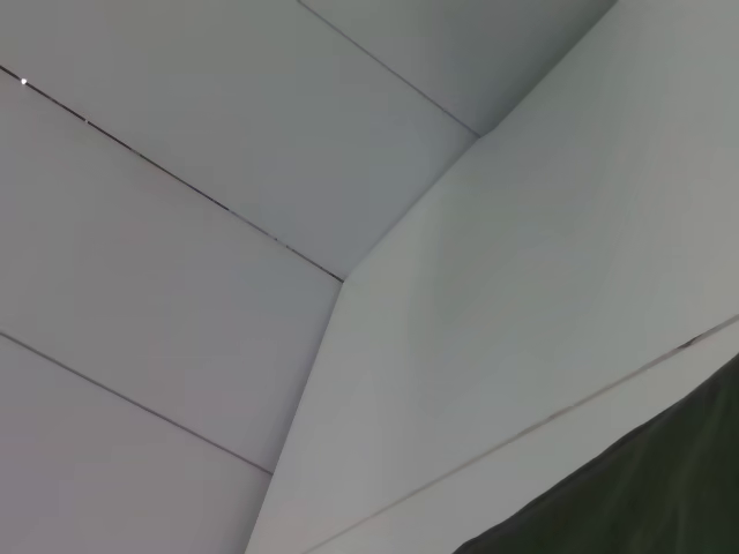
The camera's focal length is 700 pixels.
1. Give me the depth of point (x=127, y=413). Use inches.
37.4 in
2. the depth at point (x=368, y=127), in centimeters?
106.6 cm
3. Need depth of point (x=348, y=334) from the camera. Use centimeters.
108.5 cm
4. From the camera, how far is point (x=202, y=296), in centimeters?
109.0 cm
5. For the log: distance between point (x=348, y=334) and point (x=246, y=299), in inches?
7.2 in
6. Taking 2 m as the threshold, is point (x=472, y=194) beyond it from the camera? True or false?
False
